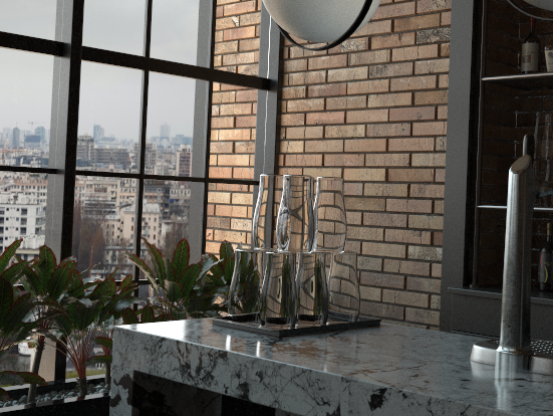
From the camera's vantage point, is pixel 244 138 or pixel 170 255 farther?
pixel 244 138

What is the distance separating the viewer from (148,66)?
169 inches

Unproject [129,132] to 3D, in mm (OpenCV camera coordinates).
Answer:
(-687, -359, 4270)

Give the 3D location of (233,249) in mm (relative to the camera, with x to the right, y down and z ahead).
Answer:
(-205, 200, 4343)

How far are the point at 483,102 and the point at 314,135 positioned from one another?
1.01 metres

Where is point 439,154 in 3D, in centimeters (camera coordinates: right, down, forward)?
(74, -25, 403)

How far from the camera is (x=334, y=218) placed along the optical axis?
8.06ft

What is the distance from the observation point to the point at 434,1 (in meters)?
4.06

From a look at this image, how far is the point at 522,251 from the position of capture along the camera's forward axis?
6.22 ft

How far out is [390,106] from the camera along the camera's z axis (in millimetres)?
4241

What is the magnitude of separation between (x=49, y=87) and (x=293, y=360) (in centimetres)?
242

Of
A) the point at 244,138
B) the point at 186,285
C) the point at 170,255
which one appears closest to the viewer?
the point at 186,285

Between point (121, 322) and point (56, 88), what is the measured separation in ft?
3.49

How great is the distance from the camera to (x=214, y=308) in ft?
13.1

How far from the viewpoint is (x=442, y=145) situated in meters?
4.01

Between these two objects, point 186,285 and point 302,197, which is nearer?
point 302,197

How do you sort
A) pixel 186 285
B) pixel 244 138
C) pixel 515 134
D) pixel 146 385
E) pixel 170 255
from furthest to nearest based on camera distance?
pixel 244 138
pixel 170 255
pixel 515 134
pixel 186 285
pixel 146 385

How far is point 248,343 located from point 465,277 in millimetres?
1948

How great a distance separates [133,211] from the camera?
4.30 m

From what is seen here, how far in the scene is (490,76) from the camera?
152 inches

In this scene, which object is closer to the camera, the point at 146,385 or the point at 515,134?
the point at 146,385

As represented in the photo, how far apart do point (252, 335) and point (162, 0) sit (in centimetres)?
250

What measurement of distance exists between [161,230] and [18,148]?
0.83 m
